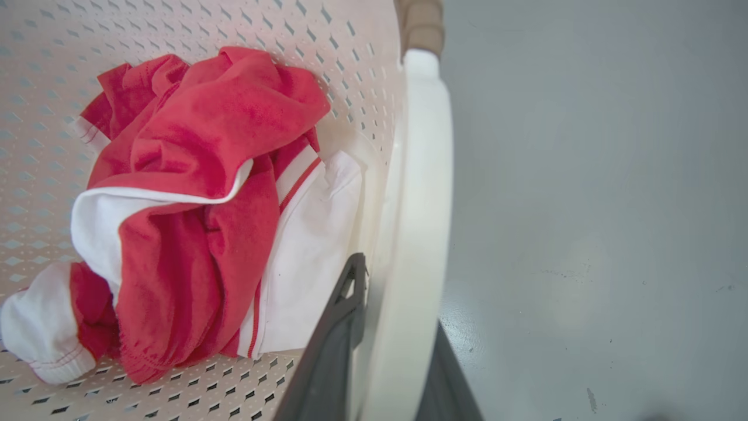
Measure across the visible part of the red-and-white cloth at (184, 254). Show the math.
True size ~ 18.8 cm
Endpoints: (135, 381), (264, 52)
Apparent size = sqrt((264 - 135)**2 + (381 - 52)**2) = 353 px
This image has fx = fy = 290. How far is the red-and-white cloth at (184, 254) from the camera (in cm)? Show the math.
Distance = focal length * true size / apparent size = 290 * 18.8 / 353 = 15.4 cm
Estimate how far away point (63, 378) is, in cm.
13.5
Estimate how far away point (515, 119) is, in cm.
21.1
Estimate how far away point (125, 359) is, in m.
0.144
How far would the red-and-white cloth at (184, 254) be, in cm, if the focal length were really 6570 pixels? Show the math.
Distance = focal length * true size / apparent size = 6570 * 18.8 / 353 = 349.9 cm
